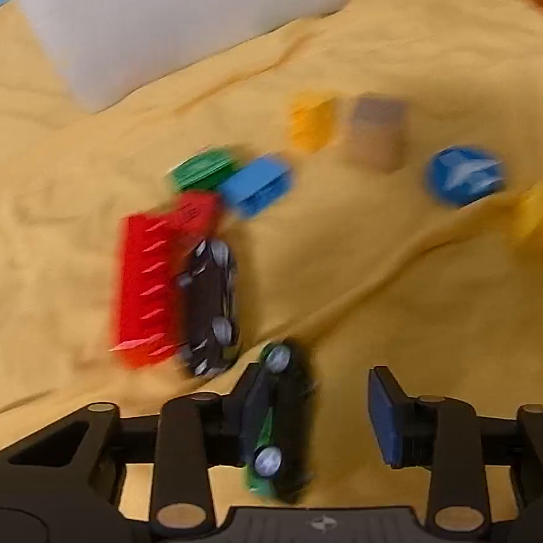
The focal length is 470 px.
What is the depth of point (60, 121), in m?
0.303
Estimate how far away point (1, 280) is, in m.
0.226
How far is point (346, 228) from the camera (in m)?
0.230
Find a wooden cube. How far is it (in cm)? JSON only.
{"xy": [377, 133], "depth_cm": 23.2}
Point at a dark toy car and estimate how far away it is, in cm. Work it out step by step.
Pixel: (210, 309)
Opposite edges: (181, 309), (236, 306)
Size in the image = sqrt((236 - 181)^2 + (309 - 306)^2) = 55 px
Actual size: about 2.4 cm
Depth = focal length * actual size / size in the image = 470 * 2.4 / 55 = 20.5 cm
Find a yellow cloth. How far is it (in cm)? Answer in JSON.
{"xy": [5, 202], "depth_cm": 25.8}
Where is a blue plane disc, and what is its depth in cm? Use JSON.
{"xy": [465, 177], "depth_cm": 22.8}
